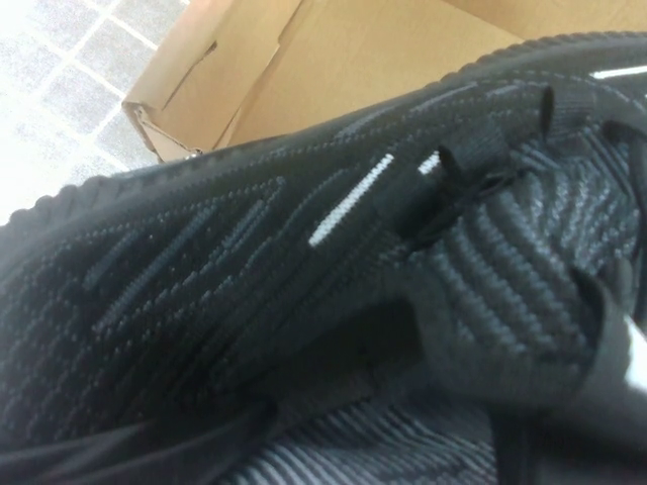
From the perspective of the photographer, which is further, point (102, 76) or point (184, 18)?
point (102, 76)

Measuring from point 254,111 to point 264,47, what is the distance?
0.141 feet

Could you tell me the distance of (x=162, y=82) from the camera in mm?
271

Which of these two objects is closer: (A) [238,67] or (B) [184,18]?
(B) [184,18]

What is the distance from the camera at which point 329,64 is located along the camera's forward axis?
407 mm

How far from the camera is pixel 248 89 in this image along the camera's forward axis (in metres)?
0.382

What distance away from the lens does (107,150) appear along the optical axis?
39.4 cm

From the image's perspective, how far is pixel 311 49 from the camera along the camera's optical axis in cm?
40.8

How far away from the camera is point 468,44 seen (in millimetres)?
415

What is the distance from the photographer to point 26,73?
0.404 metres

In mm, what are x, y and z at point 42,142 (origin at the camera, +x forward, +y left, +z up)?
(394, 174, 68)

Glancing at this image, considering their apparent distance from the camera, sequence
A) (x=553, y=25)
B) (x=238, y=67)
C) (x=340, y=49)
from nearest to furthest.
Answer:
(x=238, y=67), (x=553, y=25), (x=340, y=49)

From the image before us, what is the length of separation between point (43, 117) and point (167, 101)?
0.165 metres

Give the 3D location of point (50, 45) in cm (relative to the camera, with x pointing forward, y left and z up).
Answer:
(40.9, 17.6, 13.6)

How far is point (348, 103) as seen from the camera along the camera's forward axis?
0.402 m

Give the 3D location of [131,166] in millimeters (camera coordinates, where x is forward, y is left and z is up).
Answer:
(393, 117, 54)

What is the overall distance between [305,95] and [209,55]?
0.117m

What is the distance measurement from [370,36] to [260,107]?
9.0 cm

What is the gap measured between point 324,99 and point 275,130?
0.039 m

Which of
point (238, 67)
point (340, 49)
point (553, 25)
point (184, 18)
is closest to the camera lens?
point (184, 18)

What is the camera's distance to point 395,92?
406mm

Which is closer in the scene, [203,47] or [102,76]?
[203,47]
